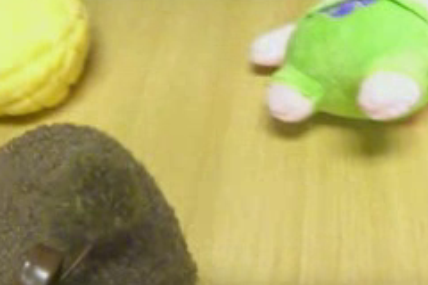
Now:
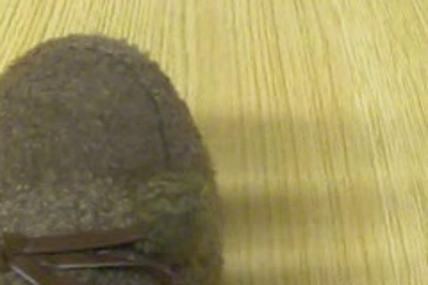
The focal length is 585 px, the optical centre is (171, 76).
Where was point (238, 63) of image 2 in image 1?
out of view
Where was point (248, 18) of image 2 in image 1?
out of view
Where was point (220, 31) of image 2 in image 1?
out of view
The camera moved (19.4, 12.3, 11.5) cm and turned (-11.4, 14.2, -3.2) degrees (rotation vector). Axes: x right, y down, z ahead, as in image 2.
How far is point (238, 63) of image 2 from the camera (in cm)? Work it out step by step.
Match in image 1: out of view, so can't triangulate
Depth by eye ~ 26.1 cm
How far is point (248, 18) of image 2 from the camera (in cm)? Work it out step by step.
Match in image 1: out of view, so can't triangulate
Depth by eye ~ 28.0 cm
